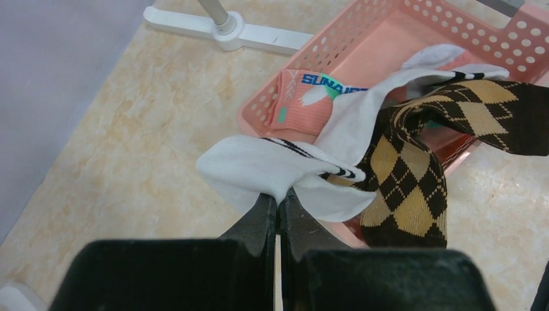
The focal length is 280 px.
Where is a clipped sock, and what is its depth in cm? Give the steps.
Position in the image: (309, 90)
Opposite edges: (310, 134), (324, 73)
Span in the image = √((324 - 310)² + (134 - 73)²) = 63 px
True span ≈ 8.0 cm
Distance from the camera = focal length · true span / span in the image = 280 · 8.0 / 63 = 35.6 cm
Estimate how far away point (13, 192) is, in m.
0.49
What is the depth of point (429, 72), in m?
0.28
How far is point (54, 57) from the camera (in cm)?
46.1
